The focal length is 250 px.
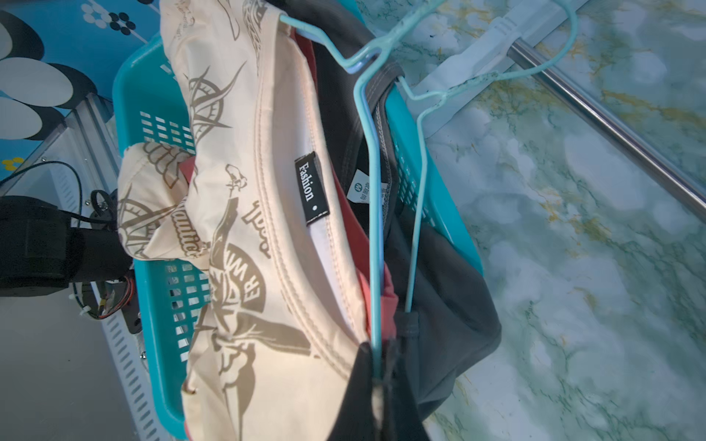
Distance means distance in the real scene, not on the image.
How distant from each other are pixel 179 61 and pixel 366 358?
0.256 metres

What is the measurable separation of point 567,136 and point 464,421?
0.912 feet

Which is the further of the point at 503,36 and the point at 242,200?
the point at 503,36

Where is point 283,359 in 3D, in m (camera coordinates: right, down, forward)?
(-0.038, 0.062, 0.113)

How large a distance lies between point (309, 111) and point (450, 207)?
4.26 inches

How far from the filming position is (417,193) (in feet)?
0.581

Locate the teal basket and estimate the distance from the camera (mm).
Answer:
(140, 90), 263 mm

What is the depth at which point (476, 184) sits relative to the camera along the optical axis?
26.1cm

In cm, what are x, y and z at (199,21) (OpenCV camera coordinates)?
(-13.8, -15.0, 20.3)

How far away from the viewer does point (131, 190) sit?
21.5 centimetres

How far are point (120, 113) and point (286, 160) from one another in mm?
228

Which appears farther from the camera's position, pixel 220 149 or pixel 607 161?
pixel 607 161

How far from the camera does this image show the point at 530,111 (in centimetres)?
26.1

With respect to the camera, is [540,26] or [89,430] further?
[89,430]

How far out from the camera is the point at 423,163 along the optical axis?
0.542ft

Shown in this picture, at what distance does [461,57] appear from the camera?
0.804 feet

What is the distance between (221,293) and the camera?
140 mm

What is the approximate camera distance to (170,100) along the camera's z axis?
0.284 meters
